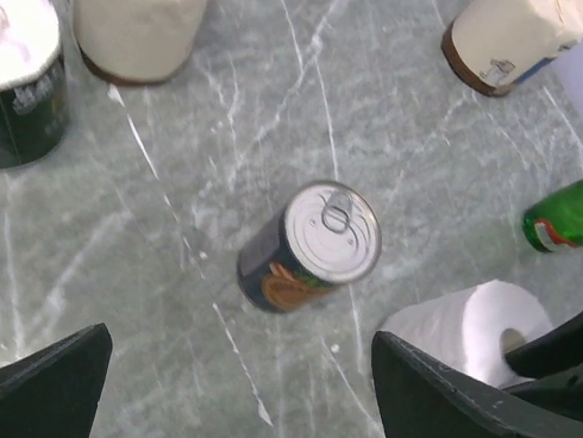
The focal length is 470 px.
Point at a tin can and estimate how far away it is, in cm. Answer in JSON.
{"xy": [323, 244], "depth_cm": 31.4}
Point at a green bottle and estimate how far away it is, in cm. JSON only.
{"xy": [576, 216], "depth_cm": 48.3}
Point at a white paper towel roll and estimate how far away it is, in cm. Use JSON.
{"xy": [468, 327], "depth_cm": 34.2}
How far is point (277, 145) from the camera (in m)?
0.45
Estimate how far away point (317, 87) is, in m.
0.49
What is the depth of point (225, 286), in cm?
39.5
